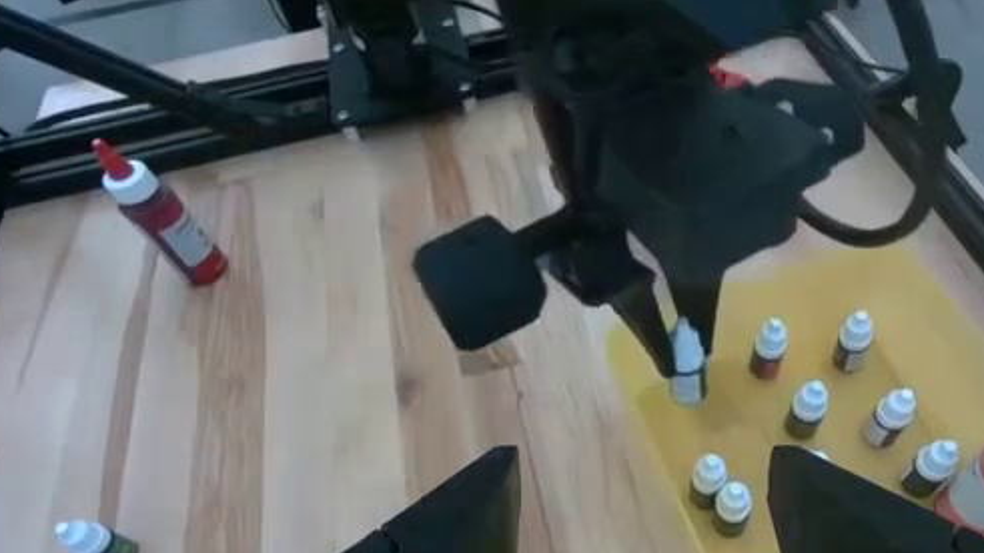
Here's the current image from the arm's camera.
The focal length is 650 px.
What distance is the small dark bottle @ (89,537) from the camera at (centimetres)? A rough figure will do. 35 centimetres
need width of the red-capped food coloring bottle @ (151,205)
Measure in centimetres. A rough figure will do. 3 centimetres
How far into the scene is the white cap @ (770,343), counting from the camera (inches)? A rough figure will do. 15 inches
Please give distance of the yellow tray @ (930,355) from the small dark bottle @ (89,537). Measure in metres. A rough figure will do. 0.50 metres
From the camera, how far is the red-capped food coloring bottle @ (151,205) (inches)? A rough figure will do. 17 inches
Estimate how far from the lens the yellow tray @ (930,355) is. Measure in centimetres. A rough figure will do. 41 centimetres
